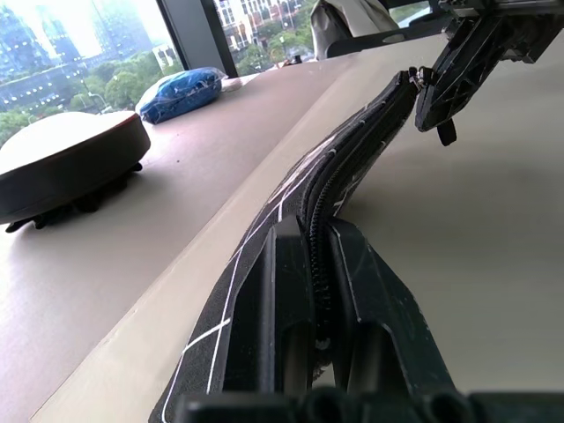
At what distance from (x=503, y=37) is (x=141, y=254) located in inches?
11.13

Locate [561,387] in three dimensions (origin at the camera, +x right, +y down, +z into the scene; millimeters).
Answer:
(101, 62, 123)

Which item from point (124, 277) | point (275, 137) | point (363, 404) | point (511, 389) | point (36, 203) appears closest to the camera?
point (363, 404)

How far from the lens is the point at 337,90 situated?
0.477 meters

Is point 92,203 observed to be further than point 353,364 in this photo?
Yes

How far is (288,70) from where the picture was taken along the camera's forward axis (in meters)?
0.667

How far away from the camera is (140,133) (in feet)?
1.285

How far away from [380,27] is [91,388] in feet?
3.159

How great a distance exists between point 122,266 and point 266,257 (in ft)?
0.753

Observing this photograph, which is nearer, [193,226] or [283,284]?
[283,284]

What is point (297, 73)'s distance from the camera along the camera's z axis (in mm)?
627

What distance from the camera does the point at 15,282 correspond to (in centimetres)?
29.3

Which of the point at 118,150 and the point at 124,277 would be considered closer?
the point at 124,277

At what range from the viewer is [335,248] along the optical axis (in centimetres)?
7.5

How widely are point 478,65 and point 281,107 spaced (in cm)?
31.5

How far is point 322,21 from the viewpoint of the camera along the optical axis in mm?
904

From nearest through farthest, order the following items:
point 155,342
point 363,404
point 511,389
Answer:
point 363,404, point 511,389, point 155,342

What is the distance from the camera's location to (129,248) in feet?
0.938

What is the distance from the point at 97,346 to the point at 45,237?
20.2 cm

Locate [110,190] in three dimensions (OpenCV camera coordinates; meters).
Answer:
(-0.198, -0.028, 0.403)

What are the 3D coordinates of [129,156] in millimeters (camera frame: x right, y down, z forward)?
(-163, -63, 372)

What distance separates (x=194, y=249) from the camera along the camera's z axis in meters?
0.257

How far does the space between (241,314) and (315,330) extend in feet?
0.044
